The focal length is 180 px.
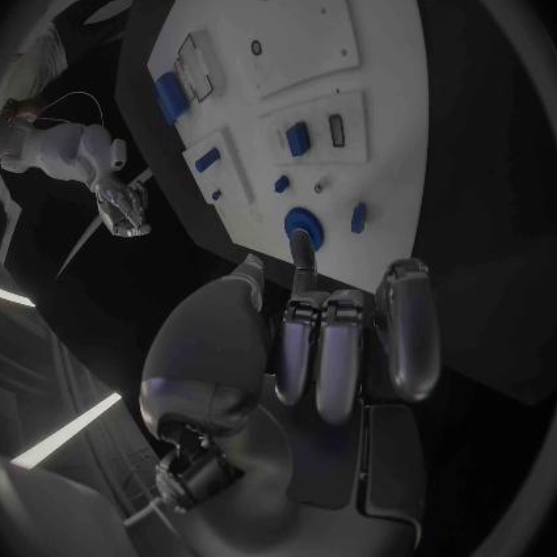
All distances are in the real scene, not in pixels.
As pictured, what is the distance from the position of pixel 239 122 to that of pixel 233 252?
32.1 centimetres

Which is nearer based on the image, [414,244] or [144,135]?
[414,244]

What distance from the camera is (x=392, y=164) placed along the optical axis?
0.404ft

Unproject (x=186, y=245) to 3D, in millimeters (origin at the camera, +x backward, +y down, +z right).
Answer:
(-1226, -198, -691)

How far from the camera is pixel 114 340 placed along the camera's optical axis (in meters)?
0.79

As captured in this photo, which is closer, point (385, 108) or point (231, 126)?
point (385, 108)

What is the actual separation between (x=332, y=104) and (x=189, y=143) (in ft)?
0.90

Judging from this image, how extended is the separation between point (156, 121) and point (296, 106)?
1.204 ft

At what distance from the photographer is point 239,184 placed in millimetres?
252

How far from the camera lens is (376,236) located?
0.18m

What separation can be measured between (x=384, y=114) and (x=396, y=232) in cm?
9.5

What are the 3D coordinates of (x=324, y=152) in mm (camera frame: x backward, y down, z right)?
(-150, -95, 44)

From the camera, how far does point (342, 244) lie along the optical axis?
8.78 inches

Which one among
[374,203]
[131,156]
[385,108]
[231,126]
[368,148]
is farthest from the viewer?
[131,156]

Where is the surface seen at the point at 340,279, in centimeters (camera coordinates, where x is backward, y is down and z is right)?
(-27.0, 0.2, 9.6)

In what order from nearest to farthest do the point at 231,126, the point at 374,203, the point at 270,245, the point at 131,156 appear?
the point at 374,203
the point at 231,126
the point at 270,245
the point at 131,156

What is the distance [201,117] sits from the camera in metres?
0.21

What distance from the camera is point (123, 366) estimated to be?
82.0 cm

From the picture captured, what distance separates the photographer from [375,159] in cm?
13.1

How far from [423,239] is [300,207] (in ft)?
0.50

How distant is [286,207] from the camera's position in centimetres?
24.6

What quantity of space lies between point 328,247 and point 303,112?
14.6 cm

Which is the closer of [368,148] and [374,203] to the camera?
[368,148]
